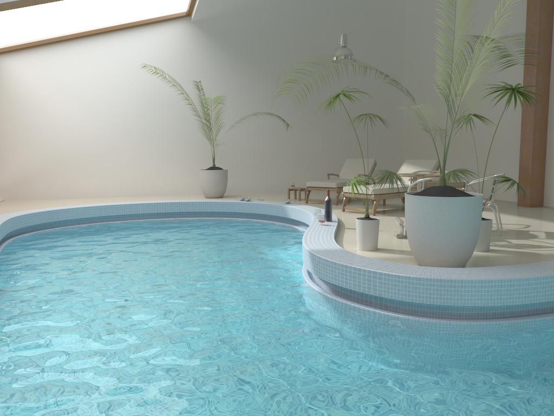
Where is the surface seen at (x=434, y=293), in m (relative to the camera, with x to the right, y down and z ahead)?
(1.19, 0.64, 3.61)

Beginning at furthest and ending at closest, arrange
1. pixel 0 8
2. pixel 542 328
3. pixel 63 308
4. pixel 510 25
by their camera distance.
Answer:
pixel 510 25, pixel 0 8, pixel 63 308, pixel 542 328

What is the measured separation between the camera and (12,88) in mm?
10622

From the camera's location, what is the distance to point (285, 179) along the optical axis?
492 inches

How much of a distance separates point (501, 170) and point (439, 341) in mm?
7401

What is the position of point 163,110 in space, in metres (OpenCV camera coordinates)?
(-2.72, -2.34, 11.51)

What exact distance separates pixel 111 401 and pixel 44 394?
0.40 metres

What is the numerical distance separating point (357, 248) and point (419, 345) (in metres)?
1.97

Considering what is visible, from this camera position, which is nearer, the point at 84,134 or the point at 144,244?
the point at 144,244

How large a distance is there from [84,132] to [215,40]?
3.80 metres

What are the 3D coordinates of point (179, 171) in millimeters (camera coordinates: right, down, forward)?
(-2395, -895, 11764)

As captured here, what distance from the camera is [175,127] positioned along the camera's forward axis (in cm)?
1162

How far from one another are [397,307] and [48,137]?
31.7ft

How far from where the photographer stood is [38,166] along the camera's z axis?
430 inches

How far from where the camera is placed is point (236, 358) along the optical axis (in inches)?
119

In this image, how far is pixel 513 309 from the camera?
3.72 meters

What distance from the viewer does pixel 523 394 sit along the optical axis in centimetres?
253

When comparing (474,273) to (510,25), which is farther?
(510,25)

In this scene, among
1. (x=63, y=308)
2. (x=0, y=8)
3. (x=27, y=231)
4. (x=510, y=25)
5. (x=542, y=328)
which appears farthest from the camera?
(x=510, y=25)

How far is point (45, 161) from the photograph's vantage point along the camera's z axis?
36.0 ft

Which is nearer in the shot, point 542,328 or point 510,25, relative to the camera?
point 542,328

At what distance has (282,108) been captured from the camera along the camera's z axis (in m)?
12.3

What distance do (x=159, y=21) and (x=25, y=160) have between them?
174 inches
